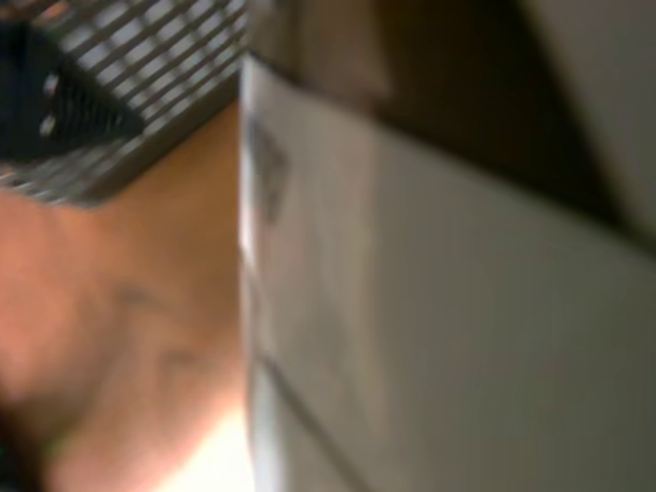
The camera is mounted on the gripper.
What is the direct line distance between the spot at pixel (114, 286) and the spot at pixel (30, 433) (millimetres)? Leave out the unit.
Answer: 164
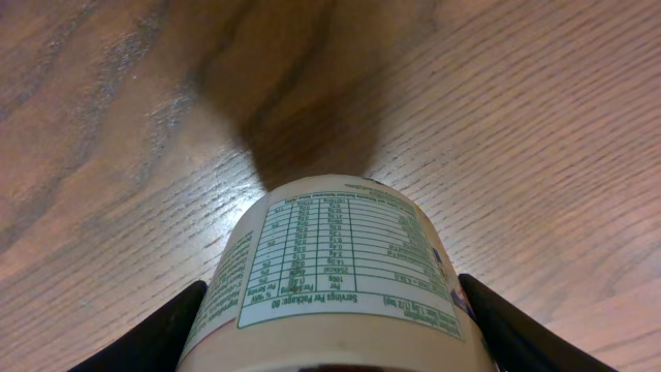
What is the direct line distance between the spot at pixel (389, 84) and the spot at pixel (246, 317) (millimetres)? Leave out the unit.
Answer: 93
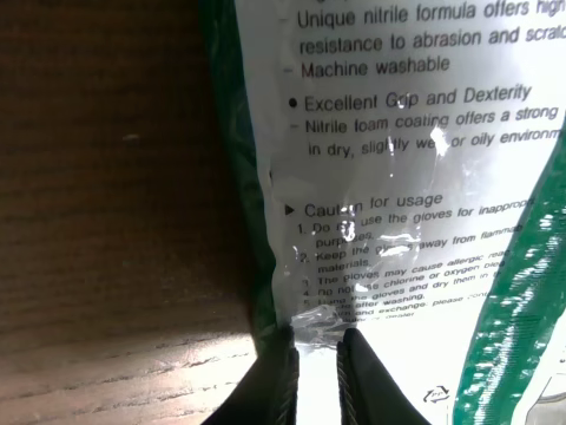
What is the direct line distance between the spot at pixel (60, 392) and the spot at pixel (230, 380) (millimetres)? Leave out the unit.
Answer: 39
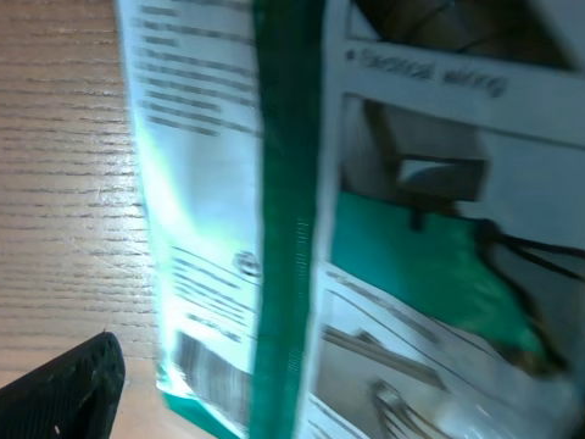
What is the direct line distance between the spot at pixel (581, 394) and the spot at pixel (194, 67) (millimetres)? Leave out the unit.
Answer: 124
